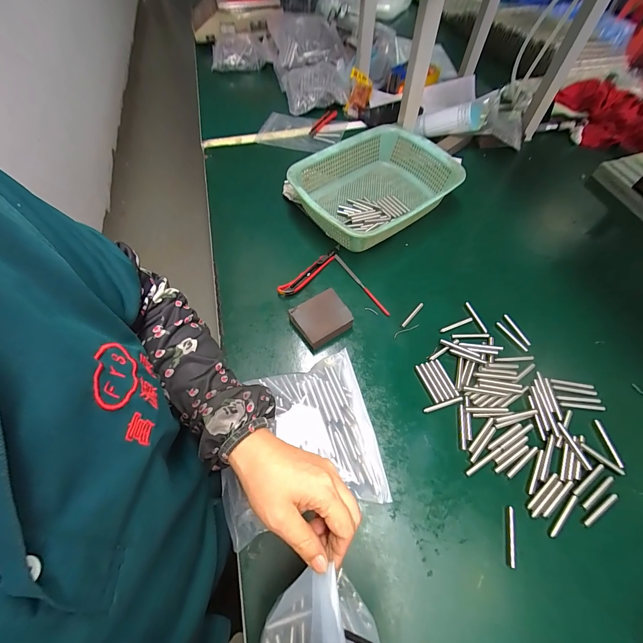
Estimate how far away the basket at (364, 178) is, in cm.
59.5
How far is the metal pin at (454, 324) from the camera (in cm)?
48.9
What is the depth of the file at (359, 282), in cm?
53.0
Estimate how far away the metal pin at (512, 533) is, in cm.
35.0
